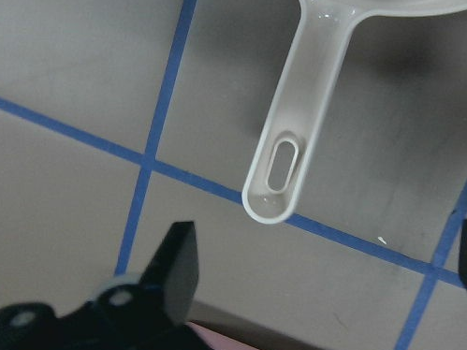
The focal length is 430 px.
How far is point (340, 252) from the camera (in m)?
0.324
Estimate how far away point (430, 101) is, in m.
0.307
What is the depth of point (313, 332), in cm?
32.8
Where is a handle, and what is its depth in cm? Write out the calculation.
Location: (318, 50)
Opposite edges: (260, 221), (331, 1)
Size in pixels = sqrt((331 - 260)**2 + (221 - 1)**2) = 231 px
Real size ~ 16.0 cm
Depth = focal length * real size / size in pixels = 430 * 16.0 / 231 = 29.8 cm
